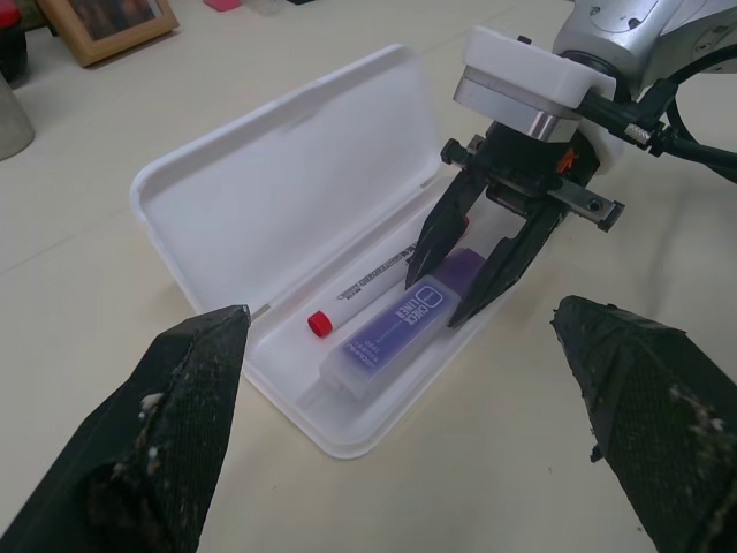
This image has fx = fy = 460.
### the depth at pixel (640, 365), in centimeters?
7.3 centimeters.

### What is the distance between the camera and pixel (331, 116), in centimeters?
25.9 centimeters.

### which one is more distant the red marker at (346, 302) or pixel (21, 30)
Pixel (21, 30).

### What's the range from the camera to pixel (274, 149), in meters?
0.239 meters.

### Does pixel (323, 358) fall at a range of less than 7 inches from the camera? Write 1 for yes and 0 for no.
0

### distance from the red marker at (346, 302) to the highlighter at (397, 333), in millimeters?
45 millimeters.

